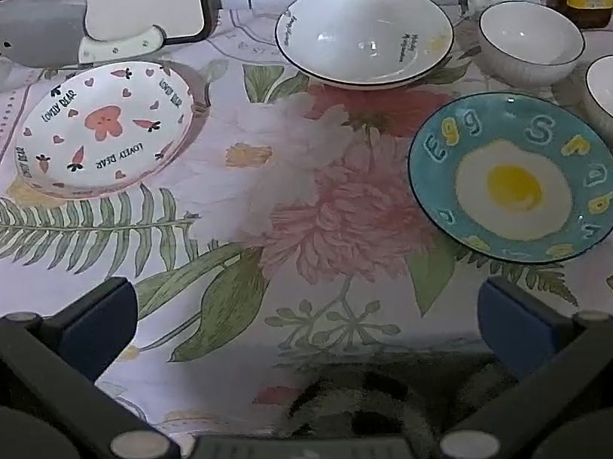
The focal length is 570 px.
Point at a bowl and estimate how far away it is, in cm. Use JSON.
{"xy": [355, 35], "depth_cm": 67.7}
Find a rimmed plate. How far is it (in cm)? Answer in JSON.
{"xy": [506, 171], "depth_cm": 50.8}
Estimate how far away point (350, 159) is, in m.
0.541
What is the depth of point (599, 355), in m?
0.079
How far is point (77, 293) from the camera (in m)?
0.461
